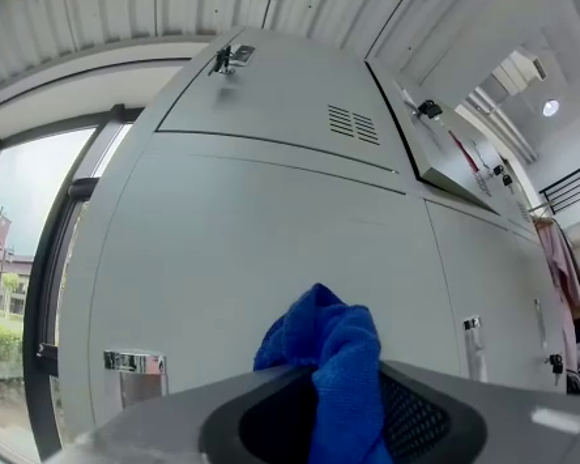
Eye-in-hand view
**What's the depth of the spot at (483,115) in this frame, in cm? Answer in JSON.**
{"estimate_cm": 243.3}

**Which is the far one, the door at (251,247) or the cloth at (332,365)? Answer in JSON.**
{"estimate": "door"}

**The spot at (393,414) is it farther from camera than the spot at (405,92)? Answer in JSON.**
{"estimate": false}

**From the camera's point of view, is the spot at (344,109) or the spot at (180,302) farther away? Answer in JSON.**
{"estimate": "spot at (344,109)"}

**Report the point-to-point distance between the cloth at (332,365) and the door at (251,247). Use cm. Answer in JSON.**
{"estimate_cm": 9.0}

